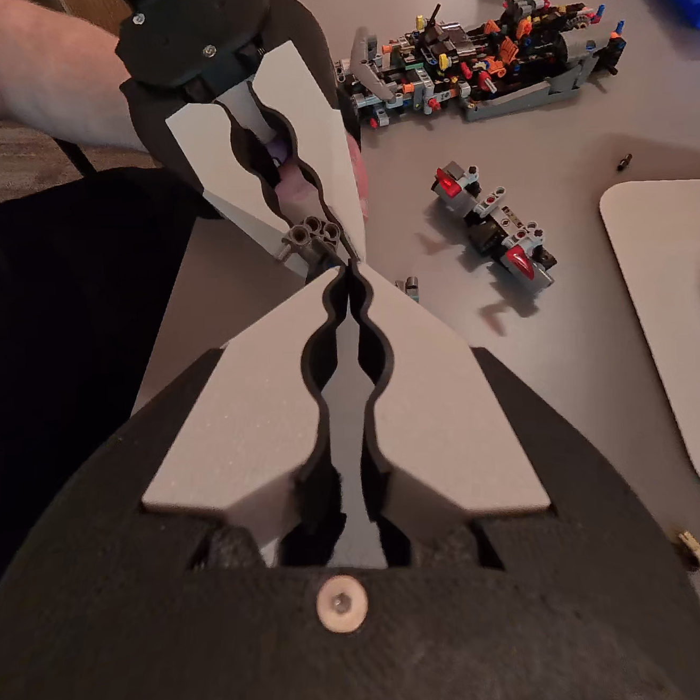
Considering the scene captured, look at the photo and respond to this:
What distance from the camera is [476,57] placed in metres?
0.342

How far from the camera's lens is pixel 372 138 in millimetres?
351

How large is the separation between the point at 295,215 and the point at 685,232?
27.2 cm

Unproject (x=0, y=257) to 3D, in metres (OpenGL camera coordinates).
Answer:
(-0.242, 0.066, -0.290)

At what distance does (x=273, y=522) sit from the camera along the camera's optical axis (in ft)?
0.239

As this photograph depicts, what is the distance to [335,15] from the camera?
446 mm

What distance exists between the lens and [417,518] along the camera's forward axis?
2.89 inches

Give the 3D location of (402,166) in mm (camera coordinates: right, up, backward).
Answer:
(43, 150, -334)

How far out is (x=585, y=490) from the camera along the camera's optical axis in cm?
6.9

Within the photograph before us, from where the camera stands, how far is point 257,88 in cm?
17.2

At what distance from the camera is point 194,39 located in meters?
0.175

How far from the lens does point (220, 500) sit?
67 millimetres

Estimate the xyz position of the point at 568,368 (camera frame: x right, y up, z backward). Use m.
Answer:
(0.127, -0.009, -0.252)

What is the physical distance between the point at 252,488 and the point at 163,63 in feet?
0.639

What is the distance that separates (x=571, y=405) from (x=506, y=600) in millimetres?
217

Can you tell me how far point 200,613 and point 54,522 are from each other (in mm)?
29
